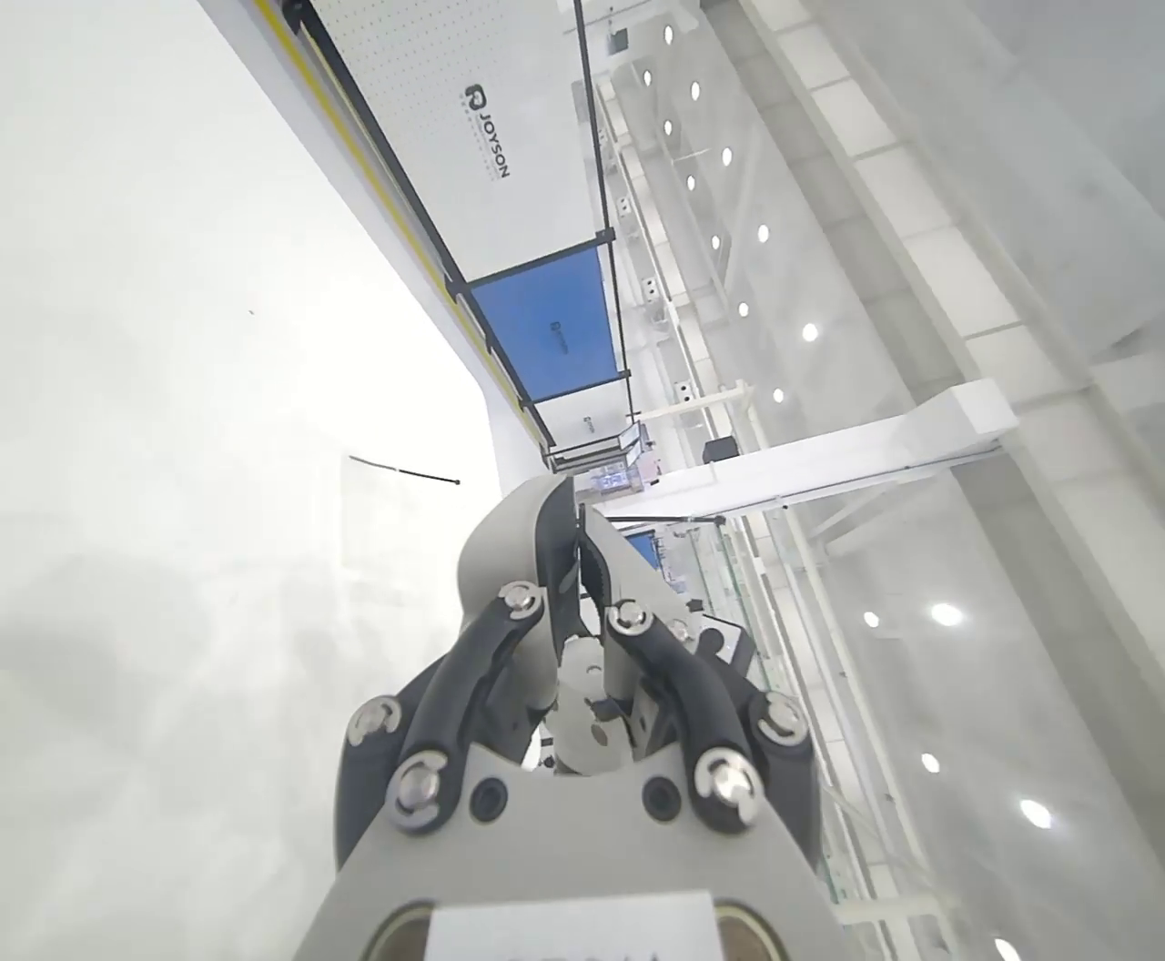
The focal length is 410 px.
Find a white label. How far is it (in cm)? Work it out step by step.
Location: (641, 925)
Edges: (430, 926), (715, 926)
Apparent size = 715 - 430 = 285 px
Physical size: about 3.3 cm
Depth = focal length * physical size / apparent size = 410 * 3.3 / 285 = 4.7 cm
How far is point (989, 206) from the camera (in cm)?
225.2
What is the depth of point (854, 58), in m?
2.877
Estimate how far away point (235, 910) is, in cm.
16.2
